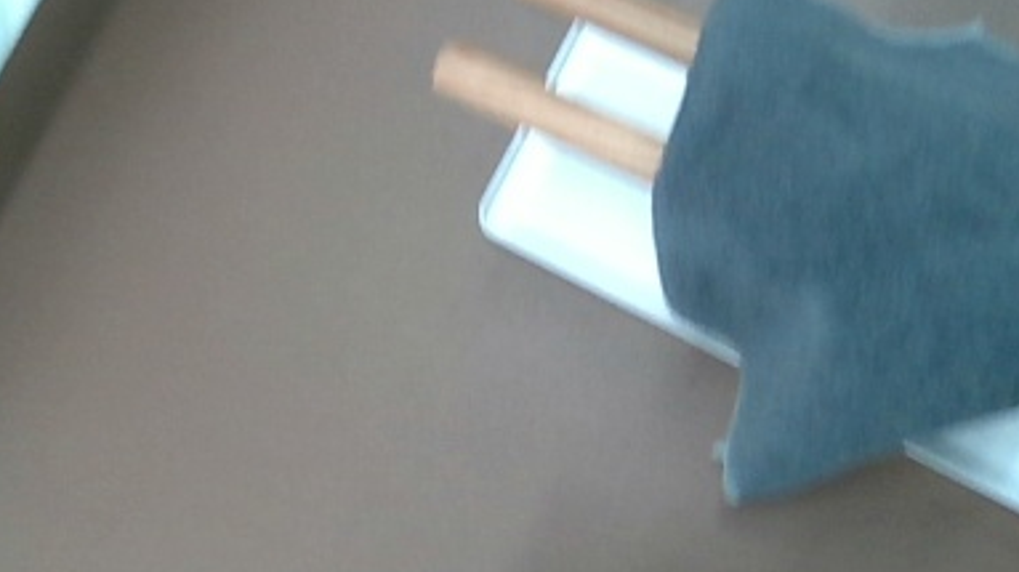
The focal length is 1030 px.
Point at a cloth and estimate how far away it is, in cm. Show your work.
Location: (924, 227)
Edge pixels: (858, 20), (981, 414)
Span in pixels = sqrt((981 - 858)**2 + (414 - 20)**2) = 413 px
Physical span ~ 11.1 cm
Depth = focal length * physical span / span in pixels = 1030 * 11.1 / 413 = 27.7 cm
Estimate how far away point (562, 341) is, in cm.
41.0
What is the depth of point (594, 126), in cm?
28.8
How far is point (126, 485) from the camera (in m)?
0.463
